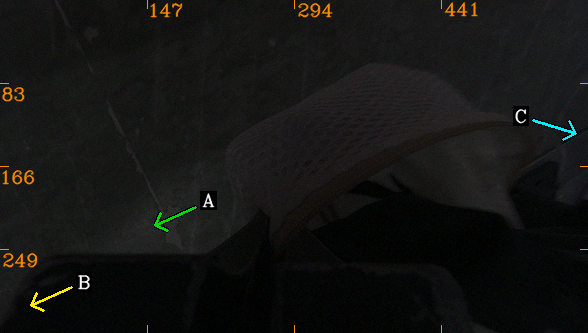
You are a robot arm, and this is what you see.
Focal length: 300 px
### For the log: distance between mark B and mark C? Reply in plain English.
approx 23.1 inches

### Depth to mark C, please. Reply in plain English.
Somewhere near 16.6 inches.

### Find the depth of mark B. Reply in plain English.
It's about 1.2 inches away.

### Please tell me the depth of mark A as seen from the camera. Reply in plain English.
8.5 inches from the camera.

